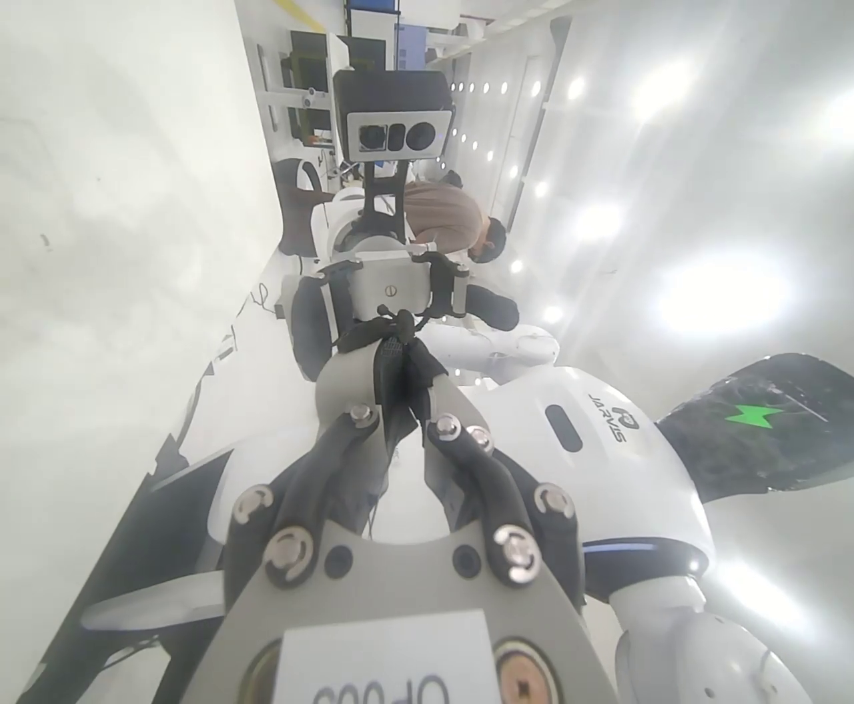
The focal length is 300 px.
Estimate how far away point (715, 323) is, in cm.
340.7
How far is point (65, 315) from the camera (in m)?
0.226
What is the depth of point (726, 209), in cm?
321.0
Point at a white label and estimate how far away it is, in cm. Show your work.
Position in the image: (437, 659)
Edges: (281, 657), (492, 657)
Apparent span = 492 - 281 = 211 px
Real span ≈ 3.2 cm
Distance = focal length × real span / apparent span = 300 × 3.2 / 211 = 4.5 cm
